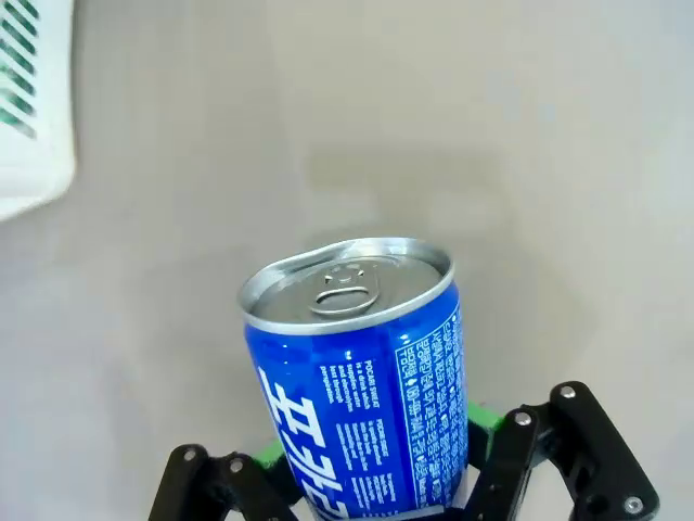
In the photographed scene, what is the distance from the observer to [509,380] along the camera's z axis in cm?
17.3

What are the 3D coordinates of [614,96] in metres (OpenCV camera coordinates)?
(0.127, -0.082, 0.144)

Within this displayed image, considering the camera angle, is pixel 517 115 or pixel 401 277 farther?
pixel 517 115

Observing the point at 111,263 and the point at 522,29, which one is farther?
the point at 111,263

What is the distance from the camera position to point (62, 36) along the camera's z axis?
0.144 m

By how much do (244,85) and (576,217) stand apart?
15.9 centimetres

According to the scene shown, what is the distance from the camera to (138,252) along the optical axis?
171 mm

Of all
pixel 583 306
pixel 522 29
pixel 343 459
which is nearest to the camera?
pixel 343 459

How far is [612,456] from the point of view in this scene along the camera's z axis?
7.5 centimetres

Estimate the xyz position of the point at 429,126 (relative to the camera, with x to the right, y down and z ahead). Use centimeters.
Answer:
(3.4, -5.9, 15.3)

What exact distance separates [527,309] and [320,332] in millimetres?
123

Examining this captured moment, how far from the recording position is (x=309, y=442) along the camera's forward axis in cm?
8.8

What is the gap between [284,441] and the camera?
0.315ft

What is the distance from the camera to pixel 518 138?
15.2cm

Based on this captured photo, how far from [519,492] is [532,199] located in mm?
123

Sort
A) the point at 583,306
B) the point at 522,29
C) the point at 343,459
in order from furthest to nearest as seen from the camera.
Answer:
the point at 583,306
the point at 522,29
the point at 343,459

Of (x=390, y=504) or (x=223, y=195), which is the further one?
(x=223, y=195)

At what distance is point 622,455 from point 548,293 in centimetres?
10.0

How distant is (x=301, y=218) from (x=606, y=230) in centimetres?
14.2

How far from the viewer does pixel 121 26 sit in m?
0.148

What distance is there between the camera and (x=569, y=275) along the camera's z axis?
0.162 metres

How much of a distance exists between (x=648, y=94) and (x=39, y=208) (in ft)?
1.083

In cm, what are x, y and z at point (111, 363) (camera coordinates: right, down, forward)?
(-12.9, 5.2, 18.4)
